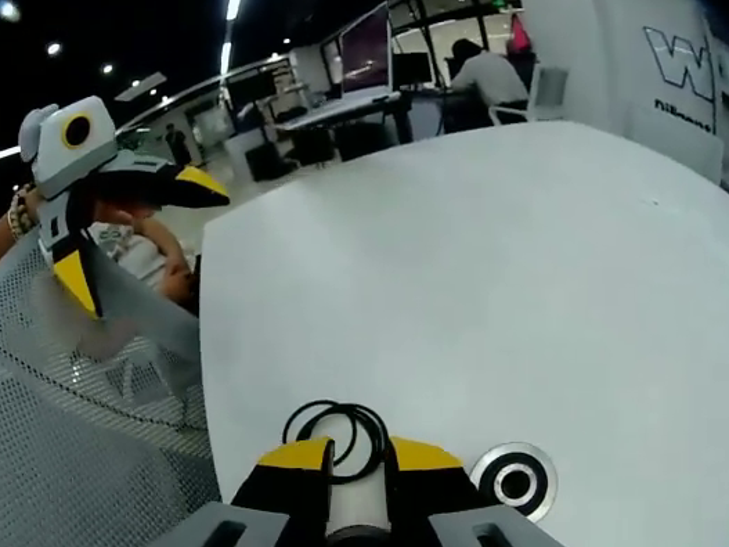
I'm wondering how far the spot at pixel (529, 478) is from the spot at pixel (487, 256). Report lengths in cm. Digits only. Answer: 18.4
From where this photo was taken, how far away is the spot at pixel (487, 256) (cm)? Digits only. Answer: 23.7
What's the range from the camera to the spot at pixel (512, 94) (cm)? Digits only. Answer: 139.5
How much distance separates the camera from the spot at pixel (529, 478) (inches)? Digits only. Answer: 3.4
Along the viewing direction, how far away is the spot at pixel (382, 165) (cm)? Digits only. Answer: 48.3
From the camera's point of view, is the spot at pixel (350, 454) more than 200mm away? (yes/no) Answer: no
